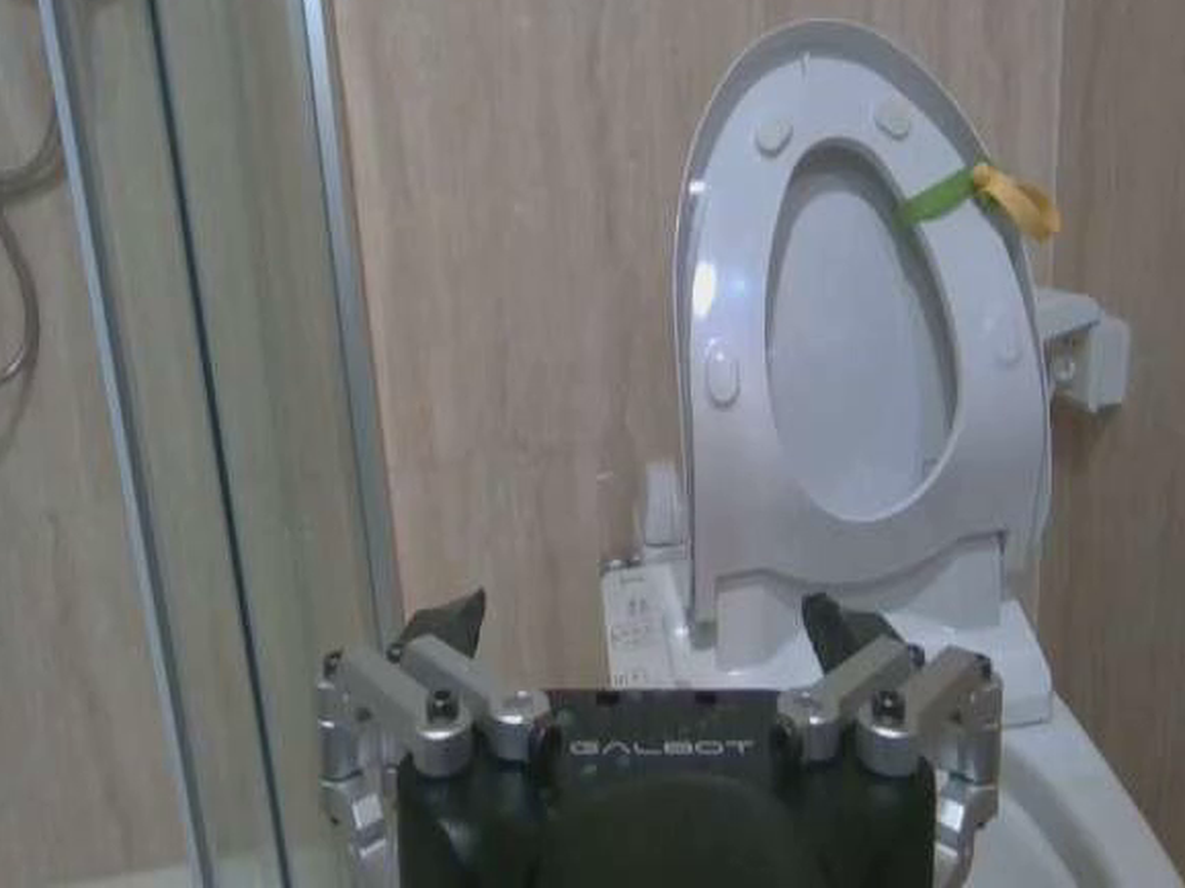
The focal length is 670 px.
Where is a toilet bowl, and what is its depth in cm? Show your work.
Position in the image: (866, 421)
Edge pixels: (642, 538), (1048, 438)
Apparent size = sqrt((1048 - 642)^2 + (538 - 438)^2) = 418 px
Physical size ≈ 46.7 cm
Depth = focal length * physical size / apparent size = 670 * 46.7 / 418 = 74.9 cm
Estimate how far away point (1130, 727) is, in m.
0.987
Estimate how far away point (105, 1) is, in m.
0.875
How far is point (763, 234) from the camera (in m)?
0.694
